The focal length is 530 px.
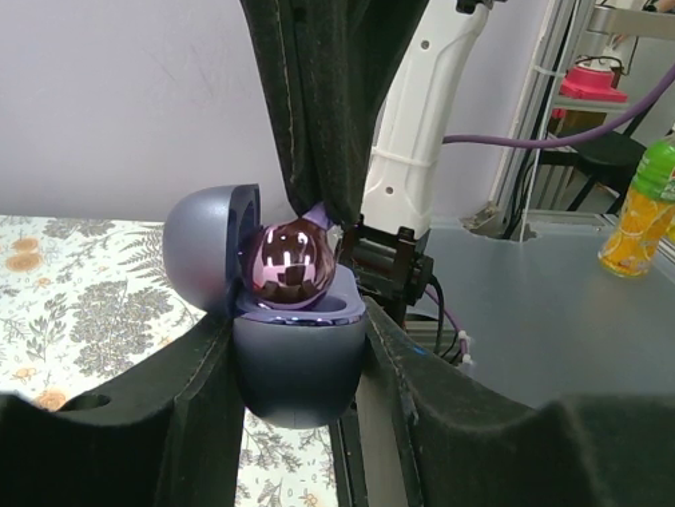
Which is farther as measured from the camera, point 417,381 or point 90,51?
point 90,51

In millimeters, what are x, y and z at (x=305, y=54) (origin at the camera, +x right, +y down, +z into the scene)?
(-6, -37, 96)

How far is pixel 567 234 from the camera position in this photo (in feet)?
2.768

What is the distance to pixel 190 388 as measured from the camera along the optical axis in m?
0.081

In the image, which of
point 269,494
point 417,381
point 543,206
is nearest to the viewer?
point 417,381

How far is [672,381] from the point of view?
0.576m

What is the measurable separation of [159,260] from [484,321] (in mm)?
400

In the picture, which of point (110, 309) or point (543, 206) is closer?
point (110, 309)

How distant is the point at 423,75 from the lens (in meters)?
0.415

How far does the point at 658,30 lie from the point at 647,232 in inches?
10.13

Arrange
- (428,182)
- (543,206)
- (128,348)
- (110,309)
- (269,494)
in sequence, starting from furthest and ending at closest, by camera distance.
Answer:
(543,206)
(110,309)
(128,348)
(428,182)
(269,494)

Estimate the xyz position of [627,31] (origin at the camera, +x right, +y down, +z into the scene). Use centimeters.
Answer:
(36.9, -28.3, 67.6)

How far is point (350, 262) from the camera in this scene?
0.480m

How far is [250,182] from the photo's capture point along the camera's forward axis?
757mm

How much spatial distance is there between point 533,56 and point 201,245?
72.5 cm

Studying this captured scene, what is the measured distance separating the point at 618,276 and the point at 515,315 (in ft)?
0.700

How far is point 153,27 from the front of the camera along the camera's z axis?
2.058 feet

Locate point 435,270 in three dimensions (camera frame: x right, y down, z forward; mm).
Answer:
(128, 23, 705)

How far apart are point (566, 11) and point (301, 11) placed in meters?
0.692

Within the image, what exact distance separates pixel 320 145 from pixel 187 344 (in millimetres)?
47

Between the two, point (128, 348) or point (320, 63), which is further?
point (128, 348)

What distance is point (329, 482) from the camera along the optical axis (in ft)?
1.365

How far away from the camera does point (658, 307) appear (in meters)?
0.699
